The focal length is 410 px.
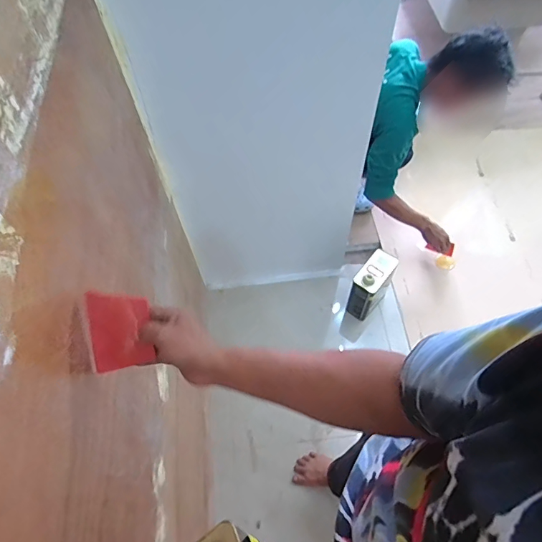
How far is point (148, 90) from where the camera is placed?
1.263 m

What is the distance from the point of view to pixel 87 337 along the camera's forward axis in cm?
53.0

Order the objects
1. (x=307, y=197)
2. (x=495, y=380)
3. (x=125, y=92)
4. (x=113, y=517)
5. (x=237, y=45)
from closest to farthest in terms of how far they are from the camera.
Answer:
(x=495, y=380) → (x=113, y=517) → (x=125, y=92) → (x=237, y=45) → (x=307, y=197)

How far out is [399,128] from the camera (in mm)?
1332

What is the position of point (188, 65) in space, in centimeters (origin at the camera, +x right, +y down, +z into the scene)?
(-24.6, -61.0, 122.1)

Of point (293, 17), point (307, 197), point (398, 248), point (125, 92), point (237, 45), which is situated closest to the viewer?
point (125, 92)

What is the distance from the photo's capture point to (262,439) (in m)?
1.312

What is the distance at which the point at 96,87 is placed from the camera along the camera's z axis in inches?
25.78

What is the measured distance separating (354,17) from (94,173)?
2.225 feet

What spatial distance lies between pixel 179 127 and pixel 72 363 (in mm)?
1024

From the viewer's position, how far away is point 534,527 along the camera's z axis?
189mm

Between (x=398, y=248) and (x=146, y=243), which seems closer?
(x=146, y=243)

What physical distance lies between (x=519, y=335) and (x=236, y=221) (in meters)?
1.322

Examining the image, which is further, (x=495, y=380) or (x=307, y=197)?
(x=307, y=197)

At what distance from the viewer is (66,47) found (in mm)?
556

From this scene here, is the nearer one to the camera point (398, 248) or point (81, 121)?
point (81, 121)

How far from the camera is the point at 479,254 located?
5.681 ft

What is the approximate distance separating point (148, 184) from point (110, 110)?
0.712ft

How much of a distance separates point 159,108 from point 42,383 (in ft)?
3.520

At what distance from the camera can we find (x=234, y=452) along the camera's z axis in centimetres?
128.4

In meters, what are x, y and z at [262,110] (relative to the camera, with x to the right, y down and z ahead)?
(-0.027, -0.480, 1.233)

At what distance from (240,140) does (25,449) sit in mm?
1125

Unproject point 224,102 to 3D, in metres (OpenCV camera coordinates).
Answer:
(-0.141, -0.515, 1.254)
